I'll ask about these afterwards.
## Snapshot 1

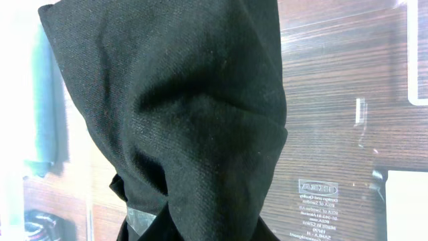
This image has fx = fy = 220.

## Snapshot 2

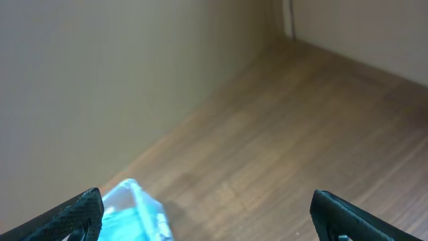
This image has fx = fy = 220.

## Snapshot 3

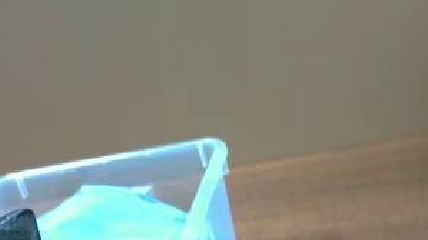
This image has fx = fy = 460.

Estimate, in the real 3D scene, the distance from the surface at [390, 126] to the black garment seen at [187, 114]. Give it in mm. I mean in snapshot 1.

143

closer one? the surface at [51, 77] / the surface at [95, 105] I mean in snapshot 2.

surface at [51, 77]

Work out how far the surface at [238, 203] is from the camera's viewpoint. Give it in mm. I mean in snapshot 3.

598

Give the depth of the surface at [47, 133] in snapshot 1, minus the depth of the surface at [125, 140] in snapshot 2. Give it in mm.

-347

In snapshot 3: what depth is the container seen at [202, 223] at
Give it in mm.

352

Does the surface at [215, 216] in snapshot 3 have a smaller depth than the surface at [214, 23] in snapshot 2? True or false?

true

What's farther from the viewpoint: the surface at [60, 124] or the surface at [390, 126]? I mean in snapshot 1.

surface at [60, 124]

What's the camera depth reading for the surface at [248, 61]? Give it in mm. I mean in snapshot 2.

750

